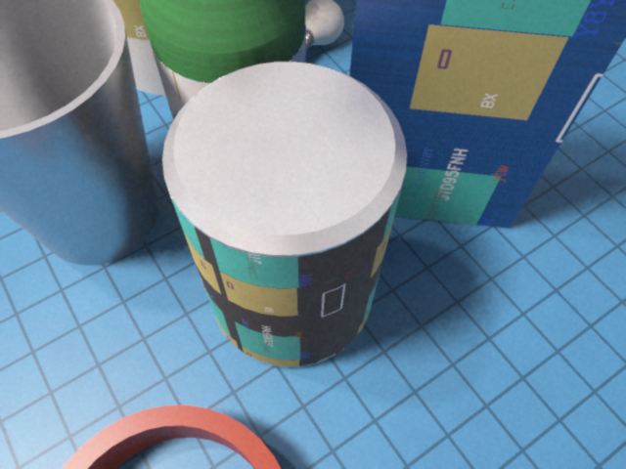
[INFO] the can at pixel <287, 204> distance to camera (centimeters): 16
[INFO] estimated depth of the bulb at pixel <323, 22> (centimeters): 33
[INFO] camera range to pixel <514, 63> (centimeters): 19
